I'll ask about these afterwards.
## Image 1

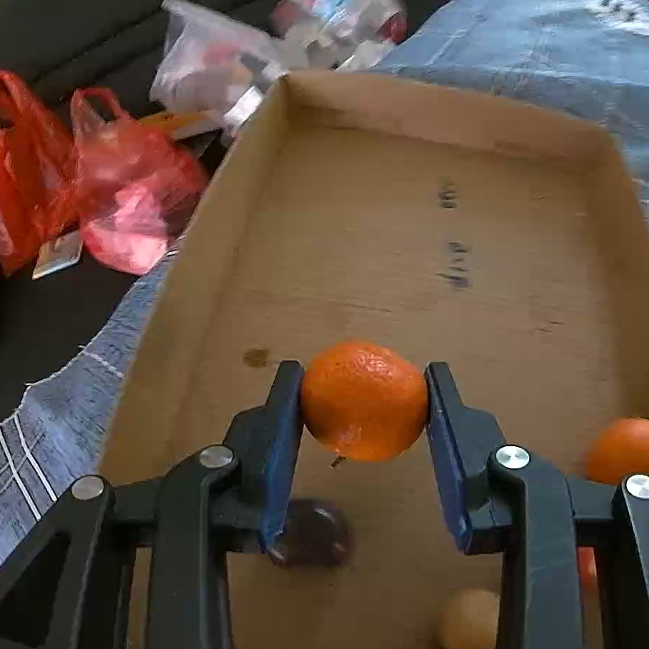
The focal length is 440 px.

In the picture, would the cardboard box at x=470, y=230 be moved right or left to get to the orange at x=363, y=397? left
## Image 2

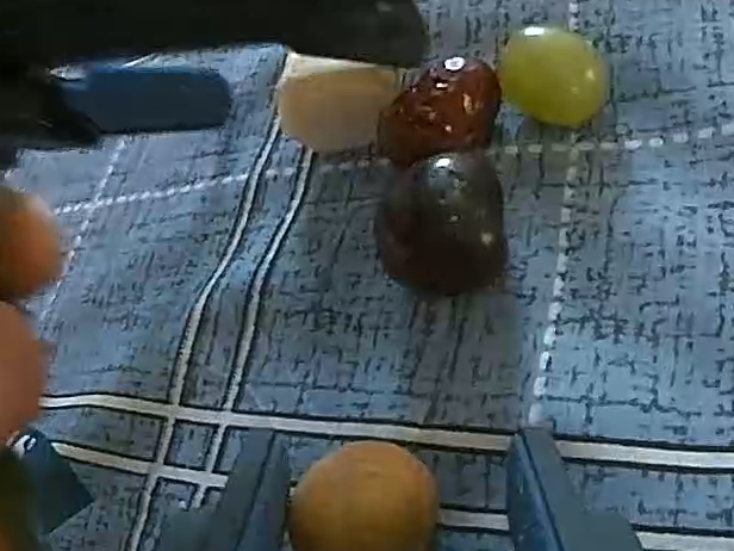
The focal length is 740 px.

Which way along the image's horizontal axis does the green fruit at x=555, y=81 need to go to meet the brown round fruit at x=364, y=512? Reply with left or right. left
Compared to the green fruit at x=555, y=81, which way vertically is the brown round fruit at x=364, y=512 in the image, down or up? down
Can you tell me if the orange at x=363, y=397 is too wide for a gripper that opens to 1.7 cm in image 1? yes
